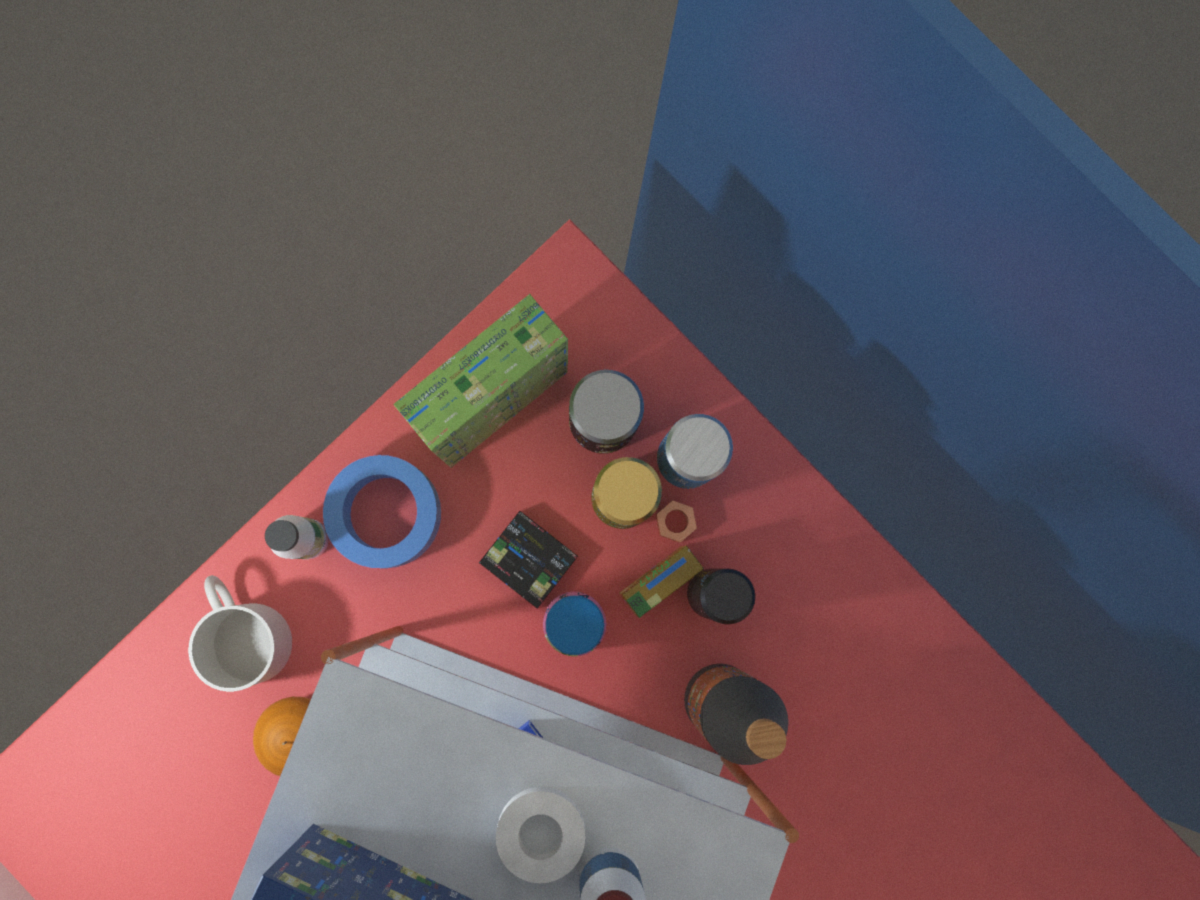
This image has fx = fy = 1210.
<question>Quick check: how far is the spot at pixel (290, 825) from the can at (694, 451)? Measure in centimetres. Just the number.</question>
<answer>51.1</answer>
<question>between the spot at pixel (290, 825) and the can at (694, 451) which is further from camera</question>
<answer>can at (694, 451)</answer>
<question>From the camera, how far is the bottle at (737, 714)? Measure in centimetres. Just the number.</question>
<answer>104.7</answer>
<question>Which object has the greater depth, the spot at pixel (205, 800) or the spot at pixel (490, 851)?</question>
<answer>spot at pixel (205, 800)</answer>
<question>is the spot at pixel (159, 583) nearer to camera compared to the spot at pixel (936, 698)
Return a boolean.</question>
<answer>false</answer>
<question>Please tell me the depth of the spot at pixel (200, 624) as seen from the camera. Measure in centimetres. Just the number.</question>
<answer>118.9</answer>
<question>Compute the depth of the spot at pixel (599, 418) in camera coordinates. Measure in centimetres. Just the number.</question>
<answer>119.0</answer>
